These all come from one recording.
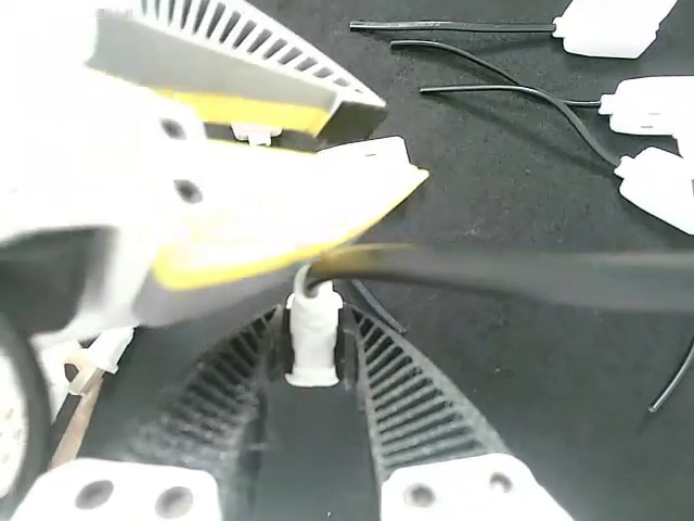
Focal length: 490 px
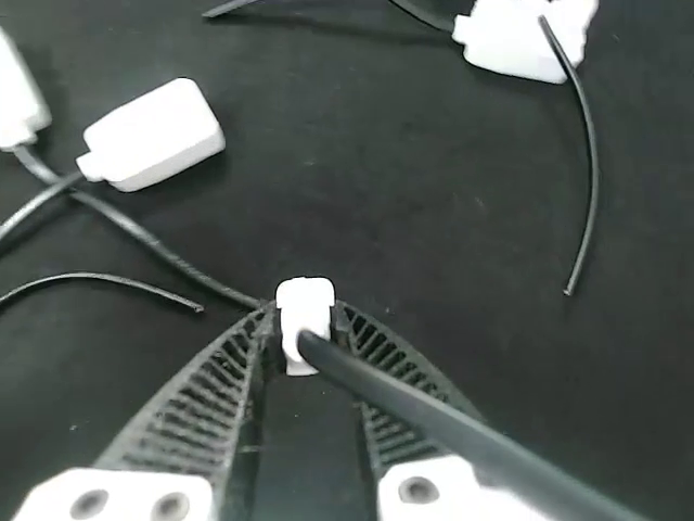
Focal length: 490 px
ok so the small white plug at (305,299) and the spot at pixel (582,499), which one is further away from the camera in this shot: small white plug at (305,299)
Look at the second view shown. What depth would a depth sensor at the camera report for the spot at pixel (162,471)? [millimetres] 79
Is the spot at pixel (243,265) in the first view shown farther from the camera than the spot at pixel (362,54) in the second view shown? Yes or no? No
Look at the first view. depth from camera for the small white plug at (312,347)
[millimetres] 124
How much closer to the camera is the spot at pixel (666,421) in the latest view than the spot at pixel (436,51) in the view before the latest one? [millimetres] 103
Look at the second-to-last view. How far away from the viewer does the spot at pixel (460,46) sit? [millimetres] 306
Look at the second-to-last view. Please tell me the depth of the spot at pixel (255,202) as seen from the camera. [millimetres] 84
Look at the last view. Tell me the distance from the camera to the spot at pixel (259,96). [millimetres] 229
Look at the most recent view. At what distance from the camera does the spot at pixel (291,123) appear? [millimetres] 226
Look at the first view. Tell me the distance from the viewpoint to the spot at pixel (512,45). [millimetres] 308
